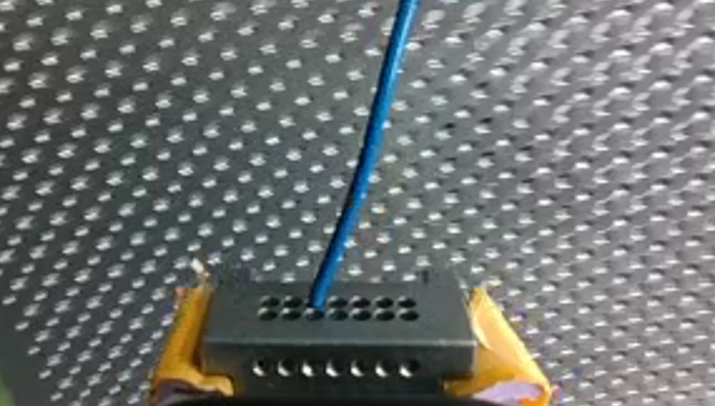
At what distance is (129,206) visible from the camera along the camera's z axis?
0.422 meters

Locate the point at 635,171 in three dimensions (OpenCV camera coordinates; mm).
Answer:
(150, -17, 415)

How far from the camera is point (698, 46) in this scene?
14.94 inches

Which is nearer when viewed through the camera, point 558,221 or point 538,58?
point 538,58

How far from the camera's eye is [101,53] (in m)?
0.373

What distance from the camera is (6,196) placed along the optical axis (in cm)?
41.3

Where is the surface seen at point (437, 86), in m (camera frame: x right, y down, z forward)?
(0.041, -0.059, 0.386)

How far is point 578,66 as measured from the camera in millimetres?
383

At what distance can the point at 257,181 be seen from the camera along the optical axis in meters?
0.411

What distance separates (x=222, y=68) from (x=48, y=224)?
0.453ft

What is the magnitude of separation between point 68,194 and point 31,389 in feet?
0.510

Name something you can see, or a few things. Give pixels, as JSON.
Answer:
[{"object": "blue cable", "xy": [377, 121]}, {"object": "black connector", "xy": [339, 339]}]

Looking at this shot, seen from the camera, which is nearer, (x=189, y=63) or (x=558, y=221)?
(x=189, y=63)

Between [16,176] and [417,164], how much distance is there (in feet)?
0.719

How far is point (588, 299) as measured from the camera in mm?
457

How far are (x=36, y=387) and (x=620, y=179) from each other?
1.253ft

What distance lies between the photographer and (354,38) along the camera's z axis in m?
0.373

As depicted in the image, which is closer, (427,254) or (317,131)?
(317,131)
